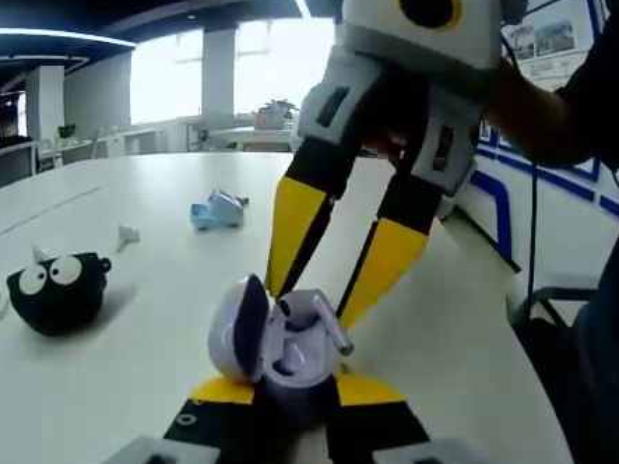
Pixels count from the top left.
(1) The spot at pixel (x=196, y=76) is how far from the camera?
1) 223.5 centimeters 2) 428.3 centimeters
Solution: 2
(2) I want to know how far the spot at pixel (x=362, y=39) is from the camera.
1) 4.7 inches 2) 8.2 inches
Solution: 1
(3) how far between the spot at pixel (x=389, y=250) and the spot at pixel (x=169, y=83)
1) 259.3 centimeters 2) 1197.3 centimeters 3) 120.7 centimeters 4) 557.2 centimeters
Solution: 4
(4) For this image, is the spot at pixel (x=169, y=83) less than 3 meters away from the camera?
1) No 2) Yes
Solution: 1
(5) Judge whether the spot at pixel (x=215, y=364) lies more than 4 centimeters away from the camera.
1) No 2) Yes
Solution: 2
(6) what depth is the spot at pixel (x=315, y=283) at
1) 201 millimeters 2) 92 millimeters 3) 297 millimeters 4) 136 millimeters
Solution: 1
